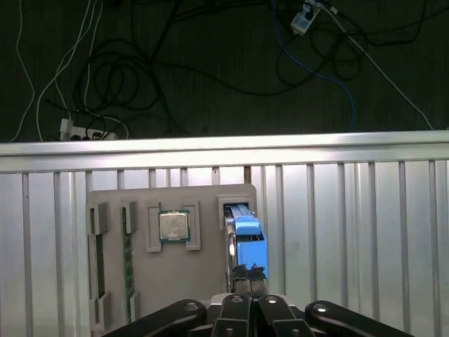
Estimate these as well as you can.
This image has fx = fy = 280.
With sorted(objs, key=lambda o: -o.x), would the grey parts holder located at (139, 273) appear before or after a detection at the image's centre column?
after
To turn away from the grey parts holder located at (139, 273), should the wrist camera pan right or left?
right
